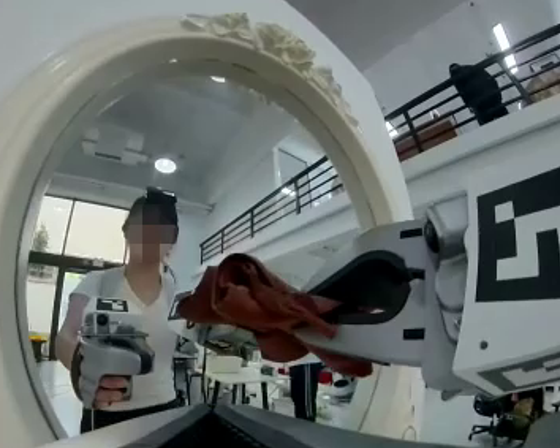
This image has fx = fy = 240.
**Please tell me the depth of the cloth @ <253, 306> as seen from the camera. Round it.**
about 15 cm

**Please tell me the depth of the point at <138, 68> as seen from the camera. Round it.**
about 20 cm

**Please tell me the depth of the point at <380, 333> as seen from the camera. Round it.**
about 13 cm

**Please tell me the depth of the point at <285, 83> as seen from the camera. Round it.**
about 36 cm

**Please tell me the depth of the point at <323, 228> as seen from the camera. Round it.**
about 339 cm

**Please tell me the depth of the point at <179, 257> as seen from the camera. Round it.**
about 625 cm

